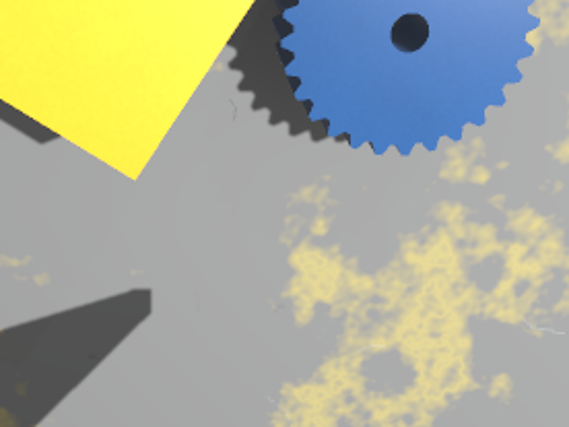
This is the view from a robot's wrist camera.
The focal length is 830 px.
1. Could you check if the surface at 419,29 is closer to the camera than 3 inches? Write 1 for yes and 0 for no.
0
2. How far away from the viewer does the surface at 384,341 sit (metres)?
0.201 metres
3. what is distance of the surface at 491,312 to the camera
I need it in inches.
7.9 inches
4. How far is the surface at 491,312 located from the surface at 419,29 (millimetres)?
75 millimetres
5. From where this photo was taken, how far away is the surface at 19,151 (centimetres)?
17.4 centimetres
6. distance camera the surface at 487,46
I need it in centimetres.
15.4 centimetres
